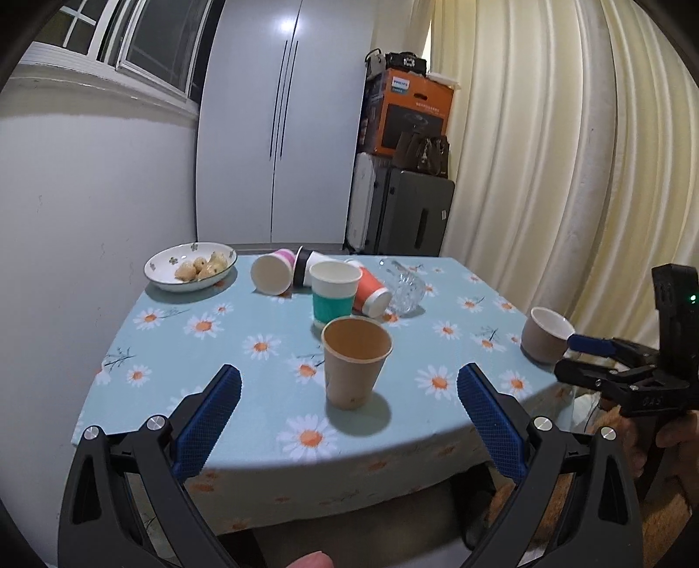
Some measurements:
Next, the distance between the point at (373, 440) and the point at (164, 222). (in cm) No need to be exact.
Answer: 131
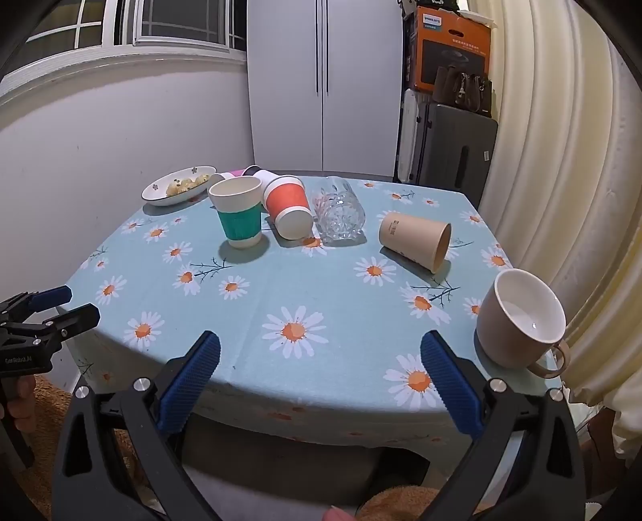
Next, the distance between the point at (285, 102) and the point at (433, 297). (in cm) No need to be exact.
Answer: 161
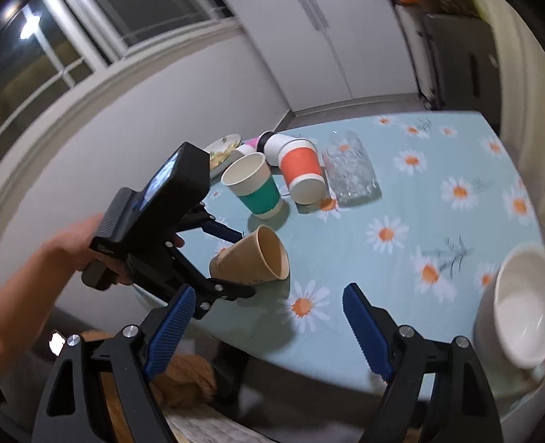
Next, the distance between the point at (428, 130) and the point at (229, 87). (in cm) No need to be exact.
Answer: 116
